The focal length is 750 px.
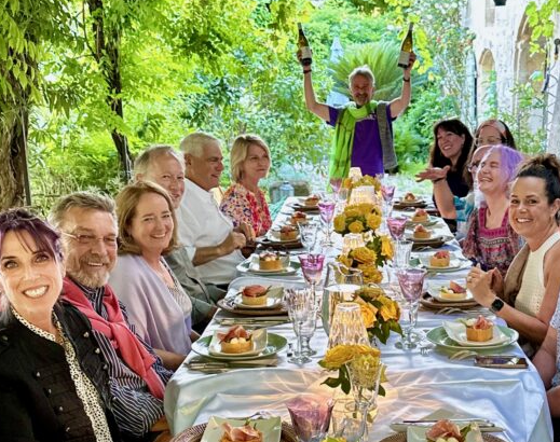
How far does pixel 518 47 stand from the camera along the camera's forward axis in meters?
8.82

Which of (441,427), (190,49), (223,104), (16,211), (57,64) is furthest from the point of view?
(223,104)

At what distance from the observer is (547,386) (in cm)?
237

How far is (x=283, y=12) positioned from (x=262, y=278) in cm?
368

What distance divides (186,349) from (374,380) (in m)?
1.43

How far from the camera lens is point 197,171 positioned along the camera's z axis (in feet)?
13.4

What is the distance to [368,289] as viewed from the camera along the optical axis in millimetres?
1904

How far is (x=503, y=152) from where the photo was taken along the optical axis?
351 cm

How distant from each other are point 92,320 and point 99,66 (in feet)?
9.35

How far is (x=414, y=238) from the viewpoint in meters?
3.70

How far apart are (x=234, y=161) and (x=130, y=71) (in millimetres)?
1057

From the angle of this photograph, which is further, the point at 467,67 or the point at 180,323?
the point at 467,67

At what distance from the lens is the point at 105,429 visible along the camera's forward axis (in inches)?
74.8

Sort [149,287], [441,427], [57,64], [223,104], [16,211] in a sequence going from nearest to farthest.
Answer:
[441,427] → [16,211] → [149,287] → [57,64] → [223,104]

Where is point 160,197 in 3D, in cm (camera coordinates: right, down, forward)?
(-43, -8, 275)

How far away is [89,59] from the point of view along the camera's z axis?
468 cm

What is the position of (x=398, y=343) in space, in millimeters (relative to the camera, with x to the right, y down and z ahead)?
(352, 364, 2196)

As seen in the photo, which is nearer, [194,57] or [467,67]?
[194,57]

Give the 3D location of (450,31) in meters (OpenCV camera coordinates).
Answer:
(2.54, -2.82, 11.08)

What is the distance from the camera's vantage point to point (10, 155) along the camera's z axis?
3.41 meters

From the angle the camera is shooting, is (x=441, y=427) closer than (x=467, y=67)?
Yes

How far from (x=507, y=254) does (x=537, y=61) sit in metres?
6.15

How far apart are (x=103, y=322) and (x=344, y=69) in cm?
1166
